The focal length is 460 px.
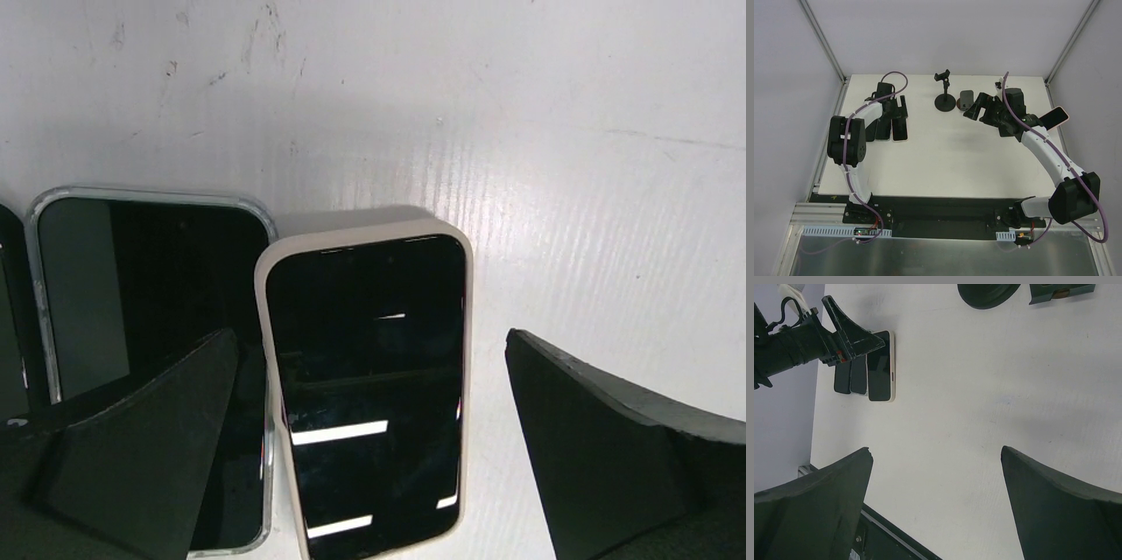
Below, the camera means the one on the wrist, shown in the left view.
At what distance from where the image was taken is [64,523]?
0.07 meters

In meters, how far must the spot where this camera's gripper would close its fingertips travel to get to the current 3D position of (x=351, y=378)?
0.03

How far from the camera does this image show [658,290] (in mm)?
201

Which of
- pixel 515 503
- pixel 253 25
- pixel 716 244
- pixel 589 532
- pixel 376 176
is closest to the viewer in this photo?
pixel 589 532

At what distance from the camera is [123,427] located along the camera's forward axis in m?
0.08

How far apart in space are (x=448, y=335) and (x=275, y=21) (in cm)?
12.2

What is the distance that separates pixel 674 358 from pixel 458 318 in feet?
0.40

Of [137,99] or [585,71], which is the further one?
[585,71]

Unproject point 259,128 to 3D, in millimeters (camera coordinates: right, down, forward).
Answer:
(-39, -53, 151)

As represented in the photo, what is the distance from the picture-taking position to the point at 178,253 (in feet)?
0.49

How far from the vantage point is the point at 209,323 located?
0.522ft

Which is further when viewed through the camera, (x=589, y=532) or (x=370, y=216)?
(x=370, y=216)

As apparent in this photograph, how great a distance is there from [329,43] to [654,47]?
120mm

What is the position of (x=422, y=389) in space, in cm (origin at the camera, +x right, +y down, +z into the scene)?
(1.9, 4.0, 18.2)

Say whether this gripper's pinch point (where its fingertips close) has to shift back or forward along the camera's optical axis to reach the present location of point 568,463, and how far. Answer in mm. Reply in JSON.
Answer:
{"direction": "back", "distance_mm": 48}

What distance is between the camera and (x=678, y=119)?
177mm

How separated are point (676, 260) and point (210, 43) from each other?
0.20m

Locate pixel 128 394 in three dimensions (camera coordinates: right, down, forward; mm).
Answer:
(-50, 21, 92)

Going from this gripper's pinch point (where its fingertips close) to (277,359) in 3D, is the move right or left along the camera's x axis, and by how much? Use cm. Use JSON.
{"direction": "left", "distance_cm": 3.4}

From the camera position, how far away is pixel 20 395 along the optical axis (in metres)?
0.15

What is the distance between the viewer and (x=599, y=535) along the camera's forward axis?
8.8 centimetres

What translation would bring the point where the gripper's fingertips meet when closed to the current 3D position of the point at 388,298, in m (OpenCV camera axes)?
(0.006, -0.013, 0.016)

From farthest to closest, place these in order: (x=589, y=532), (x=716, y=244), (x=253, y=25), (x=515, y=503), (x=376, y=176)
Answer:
(x=515, y=503)
(x=716, y=244)
(x=376, y=176)
(x=253, y=25)
(x=589, y=532)

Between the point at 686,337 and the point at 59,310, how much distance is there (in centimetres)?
25.9

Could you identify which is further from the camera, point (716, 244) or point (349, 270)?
point (716, 244)

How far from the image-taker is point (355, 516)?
0.649 ft

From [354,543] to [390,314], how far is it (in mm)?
109
